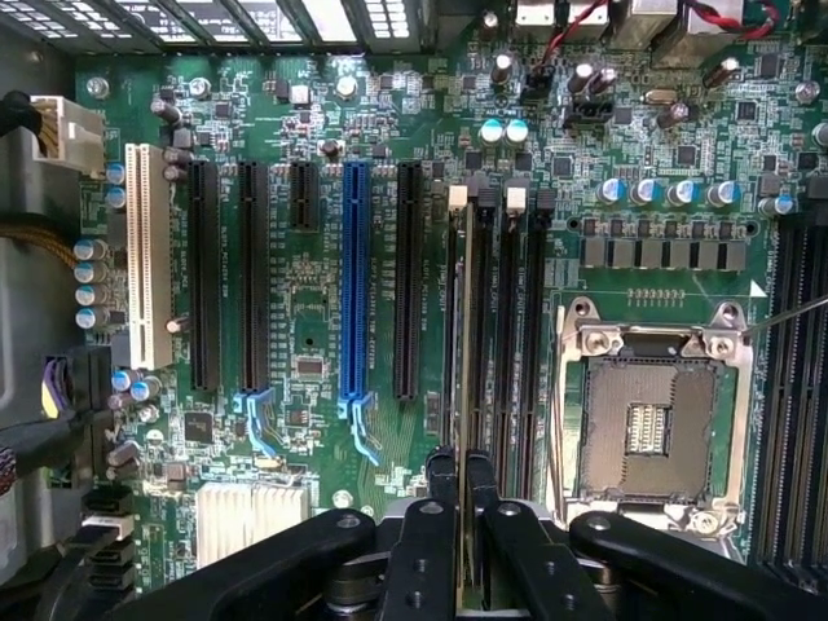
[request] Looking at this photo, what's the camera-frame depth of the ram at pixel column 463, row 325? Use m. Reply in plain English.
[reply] Looking through the camera, the ram at pixel column 463, row 325 is about 0.197 m away.
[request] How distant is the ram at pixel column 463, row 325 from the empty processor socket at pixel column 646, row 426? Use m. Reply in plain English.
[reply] The real-world distance between the empty processor socket at pixel column 646, row 426 and the ram at pixel column 463, row 325 is approximately 0.083 m.
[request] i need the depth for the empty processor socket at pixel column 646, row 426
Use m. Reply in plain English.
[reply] The distance from the camera to the empty processor socket at pixel column 646, row 426 is 0.200 m.
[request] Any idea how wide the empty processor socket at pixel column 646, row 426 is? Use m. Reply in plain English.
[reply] The breadth of the empty processor socket at pixel column 646, row 426 is about 0.048 m.
